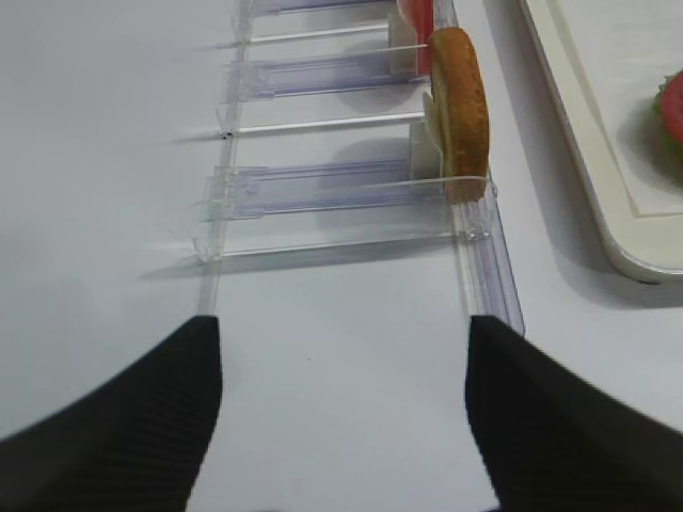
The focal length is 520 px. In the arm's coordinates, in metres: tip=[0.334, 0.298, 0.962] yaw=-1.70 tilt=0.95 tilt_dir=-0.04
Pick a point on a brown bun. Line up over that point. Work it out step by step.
Brown bun: pixel (461, 107)
Going straight down, the gripper lands at: (382, 466)
Error right in the image: about 0.051 m
Error up in the image: about 0.150 m
Image right, in the arm's axes = (cos(yaw), sin(yaw)) = (cos(-1.70), sin(-1.70)) = (-0.129, -0.992)
Image up, in the arm's axes = (-sin(yaw), cos(yaw)) = (0.992, -0.129)
Move = error right * image right + error up * image up = 0.051 * (-0.129, -0.992) + 0.150 * (0.992, -0.129) = (0.142, -0.070) m
New position = tip + move = (0.334, 0.298) + (0.142, -0.070) = (0.476, 0.228) m
Distance to move = sqrt(0.142^2 + (-0.070)^2) = 0.158 m
Lined up to begin with (within 0.02 m)? 0.158 >= 0.02, so no
